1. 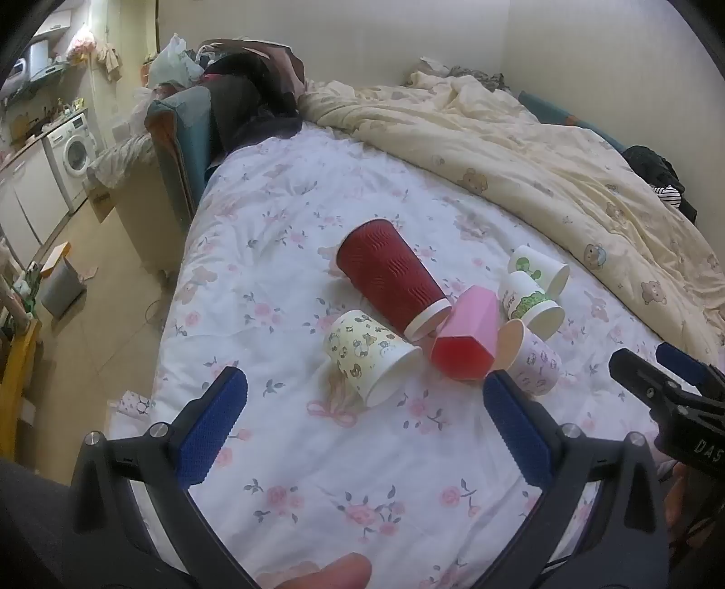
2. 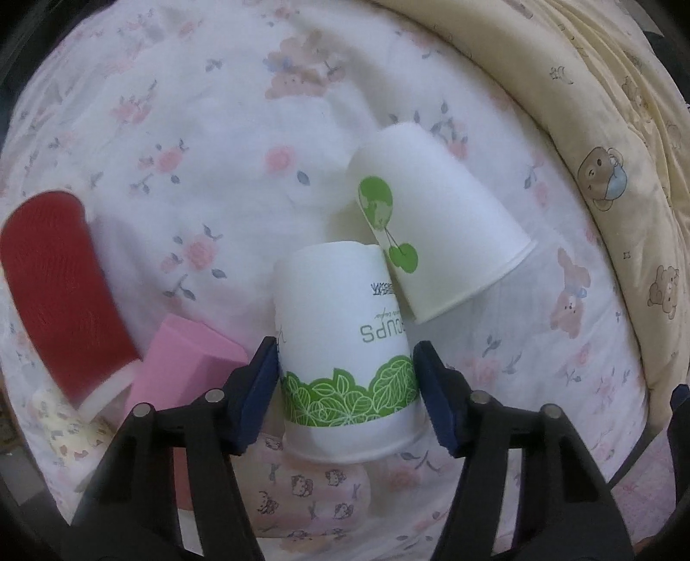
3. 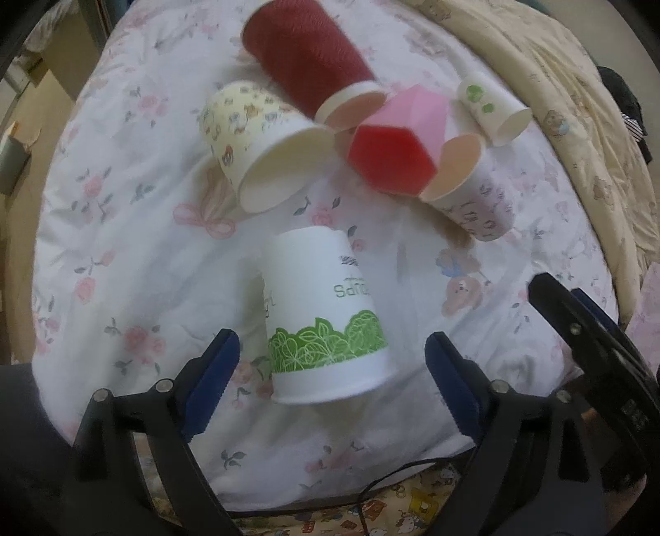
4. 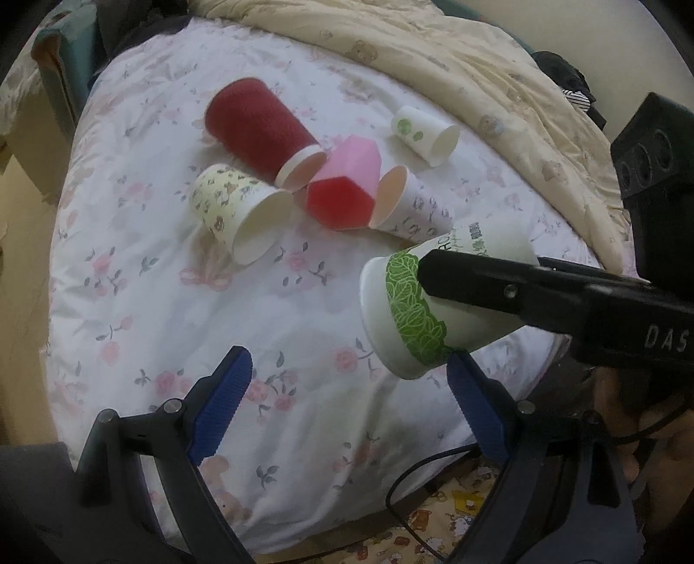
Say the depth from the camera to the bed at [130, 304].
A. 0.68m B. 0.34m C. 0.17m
C
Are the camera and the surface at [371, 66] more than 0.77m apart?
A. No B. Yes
A
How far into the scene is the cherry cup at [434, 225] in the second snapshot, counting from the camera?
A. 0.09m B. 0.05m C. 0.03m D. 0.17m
A
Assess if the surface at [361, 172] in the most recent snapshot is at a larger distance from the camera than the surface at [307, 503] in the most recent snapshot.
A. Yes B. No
A
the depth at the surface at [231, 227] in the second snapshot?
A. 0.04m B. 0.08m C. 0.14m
C
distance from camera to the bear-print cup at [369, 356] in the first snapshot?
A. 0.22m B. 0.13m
A
